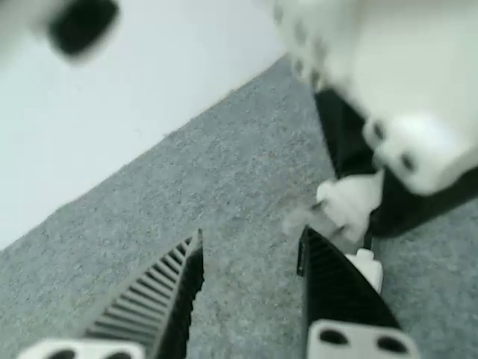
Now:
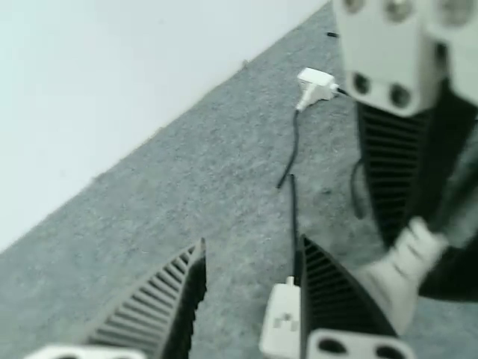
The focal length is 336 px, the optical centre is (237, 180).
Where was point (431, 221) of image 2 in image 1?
moved
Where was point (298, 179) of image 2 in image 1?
hidden
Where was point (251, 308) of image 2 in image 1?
hidden
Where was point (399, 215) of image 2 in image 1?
on the gripper
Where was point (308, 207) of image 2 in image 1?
hidden
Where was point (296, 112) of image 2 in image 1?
hidden
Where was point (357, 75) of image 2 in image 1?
on the gripper
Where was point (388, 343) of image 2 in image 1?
on the gripper
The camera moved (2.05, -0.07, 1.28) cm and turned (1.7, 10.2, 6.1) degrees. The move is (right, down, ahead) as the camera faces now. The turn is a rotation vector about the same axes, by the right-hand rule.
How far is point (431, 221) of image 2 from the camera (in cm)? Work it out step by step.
In image 1: it moved, so can't triangulate
Estimated depth ≈ 9.7 cm
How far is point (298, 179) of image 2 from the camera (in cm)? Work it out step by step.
In image 1: hidden, so can't triangulate
Estimated depth ≈ 31.9 cm
